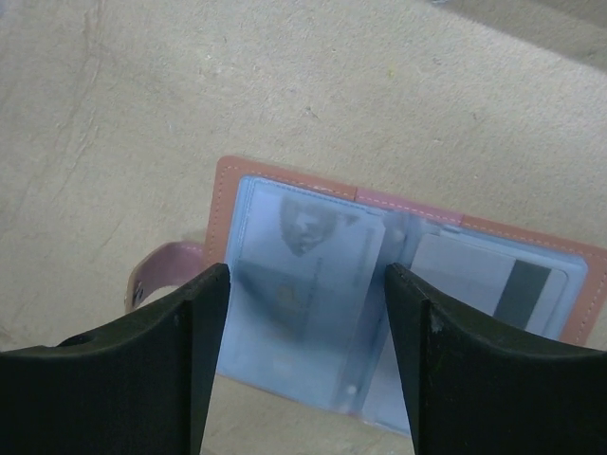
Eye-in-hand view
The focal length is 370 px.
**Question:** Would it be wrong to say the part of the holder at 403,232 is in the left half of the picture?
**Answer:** yes

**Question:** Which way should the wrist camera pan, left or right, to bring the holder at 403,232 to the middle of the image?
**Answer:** right

